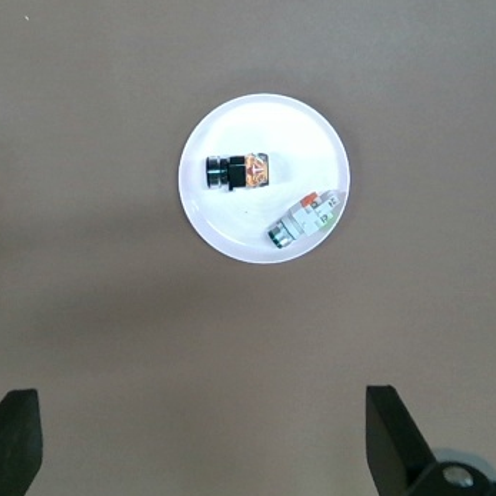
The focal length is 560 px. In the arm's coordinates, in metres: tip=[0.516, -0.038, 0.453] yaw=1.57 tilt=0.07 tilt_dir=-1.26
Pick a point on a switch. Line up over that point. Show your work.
Switch: at (239, 173)
Where the gripper would land: (251, 194)
Gap right in the picture ≈ -0.013 m
Gap up in the picture ≈ 0.025 m
Picture right, in the arm's axes = (cos(yaw), sin(yaw)) = (cos(1.57), sin(1.57)) = (0.001, 1.000)
Picture up, in the arm's axes = (-sin(yaw), cos(yaw)) = (-1.000, 0.001)
Move = gap right × picture right + gap up × picture up = -0.013 × (0.001, 1.000) + 0.025 × (-1.000, 0.001) = (-0.025, -0.013) m
Goal = tip + move = (0.516, -0.038) + (-0.025, -0.013) = (0.491, -0.051) m
Distance to move = √((-0.025)² + (-0.013)²) = 0.028 m
Lined up already (within 0.02 m)? 0.028 ≥ 0.02, so no
